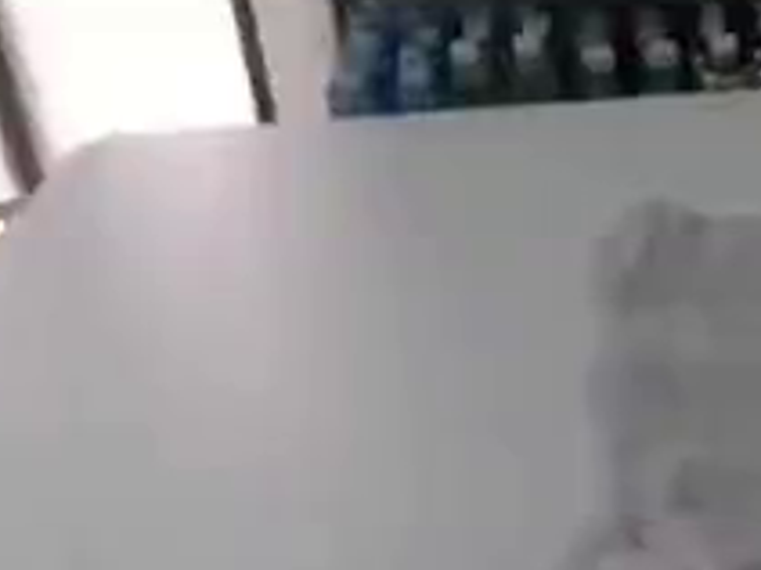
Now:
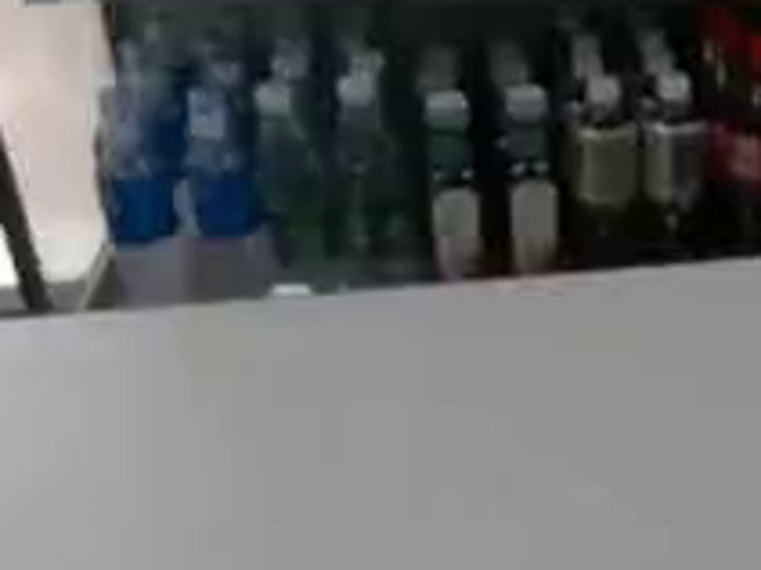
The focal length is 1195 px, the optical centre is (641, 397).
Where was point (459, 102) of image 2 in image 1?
[608, 54]
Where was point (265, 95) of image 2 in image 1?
[457, 50]
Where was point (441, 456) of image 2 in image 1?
[571, 164]
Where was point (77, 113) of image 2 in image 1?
[312, 71]
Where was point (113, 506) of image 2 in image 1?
[410, 181]
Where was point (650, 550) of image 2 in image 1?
[669, 194]
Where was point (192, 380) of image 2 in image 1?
[443, 138]
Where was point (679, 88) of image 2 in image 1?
out of view
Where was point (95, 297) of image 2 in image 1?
hidden
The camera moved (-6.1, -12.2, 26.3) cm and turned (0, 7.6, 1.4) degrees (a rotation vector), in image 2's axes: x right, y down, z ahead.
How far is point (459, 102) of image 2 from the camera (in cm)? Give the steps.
Same point in image 1: (608, 54)
Lens distortion: small
With the camera's turn undone = (608, 54) rotated by (0, -7.6, -1.4) degrees = (439, 52)
Disparity in y = 52 − 102 = -50 px
Pixels from centre = 52 − 397 = -345 px
Depth = (focal length × move down − pixels from centre × move ahead) / disparity = (1195 × (-12.2) − (-345) × 26.3) / (-50) = (-14579 − (-9073.5)) / (-50) = -5505.5 / (-50) = 110.1 cm
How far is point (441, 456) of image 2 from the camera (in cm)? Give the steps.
Same point in image 1: (571, 164)
Lens distortion: small
With the camera's turn undone = (571, 164) rotated by (0, -7.6, -1.4) degrees = (404, 164)
Disparity in y = 164 − 456 = -292 px
Pixels from centre = 164 − 397 = -233 px
Depth = (focal length × move down − pixels from centre × move ahead) / disparity = (1195 × (-12.2) − (-233) × 26.3) / (-292) = (-14579 − (-6127.9)) / (-292) = -8451.1 / (-292) = 28.9 cm
